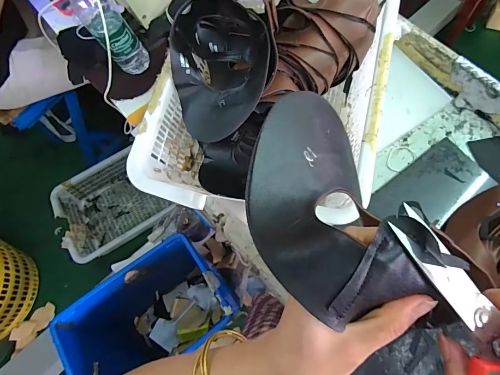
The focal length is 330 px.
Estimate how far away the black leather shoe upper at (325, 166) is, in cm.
22.6
